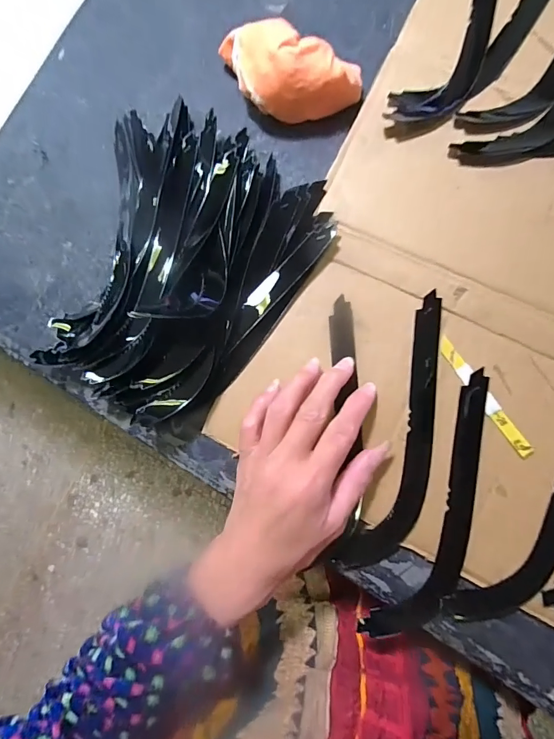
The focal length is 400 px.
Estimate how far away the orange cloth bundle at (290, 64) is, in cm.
30.7
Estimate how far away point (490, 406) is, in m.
0.277
